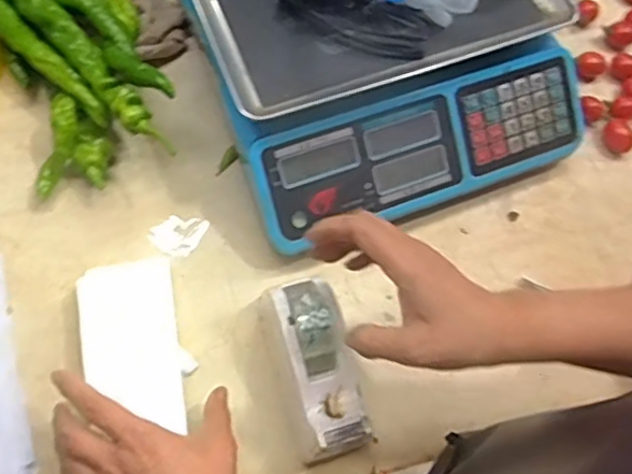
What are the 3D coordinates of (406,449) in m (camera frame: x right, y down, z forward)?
(0.074, 0.173, 0.578)

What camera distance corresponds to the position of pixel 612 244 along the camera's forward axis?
0.667 m

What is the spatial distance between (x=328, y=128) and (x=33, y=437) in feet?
1.147

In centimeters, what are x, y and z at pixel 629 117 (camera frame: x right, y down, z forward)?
(32.9, -13.0, 69.7)

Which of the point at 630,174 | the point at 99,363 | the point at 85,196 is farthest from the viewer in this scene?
the point at 630,174

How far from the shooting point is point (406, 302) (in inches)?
17.02

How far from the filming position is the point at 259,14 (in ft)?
1.887

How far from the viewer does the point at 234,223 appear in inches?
24.55

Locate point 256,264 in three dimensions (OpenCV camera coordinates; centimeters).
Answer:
(-5.7, 2.3, 61.6)

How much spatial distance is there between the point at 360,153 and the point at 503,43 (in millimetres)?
163

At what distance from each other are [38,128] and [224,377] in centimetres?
30.4

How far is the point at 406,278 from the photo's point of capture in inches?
17.13

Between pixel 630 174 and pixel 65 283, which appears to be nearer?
pixel 65 283

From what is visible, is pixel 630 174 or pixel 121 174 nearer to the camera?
pixel 121 174

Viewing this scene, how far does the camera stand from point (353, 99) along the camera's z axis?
0.567 meters

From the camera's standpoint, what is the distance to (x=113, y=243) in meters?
0.610

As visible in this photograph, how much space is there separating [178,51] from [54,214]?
207 millimetres

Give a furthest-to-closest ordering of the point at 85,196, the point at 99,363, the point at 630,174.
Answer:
1. the point at 630,174
2. the point at 85,196
3. the point at 99,363

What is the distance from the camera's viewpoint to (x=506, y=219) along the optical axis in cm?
65.7

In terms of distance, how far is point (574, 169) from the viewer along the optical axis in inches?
26.79

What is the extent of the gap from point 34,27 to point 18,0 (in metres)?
0.033

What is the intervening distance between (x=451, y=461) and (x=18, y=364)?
0.354 metres
